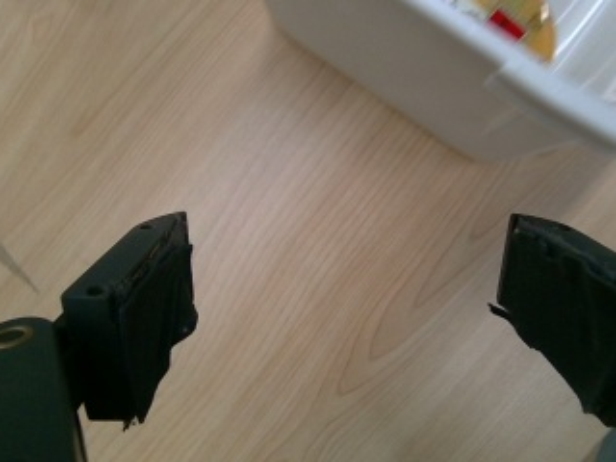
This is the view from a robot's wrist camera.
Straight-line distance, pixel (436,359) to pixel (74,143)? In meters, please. 0.25 meters.
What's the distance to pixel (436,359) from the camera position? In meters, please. 0.24 meters.
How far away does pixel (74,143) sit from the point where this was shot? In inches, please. 10 inches.
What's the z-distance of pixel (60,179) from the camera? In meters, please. 0.25 meters.
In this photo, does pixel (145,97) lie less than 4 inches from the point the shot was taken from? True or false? False.
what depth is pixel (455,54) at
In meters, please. 0.13 meters.
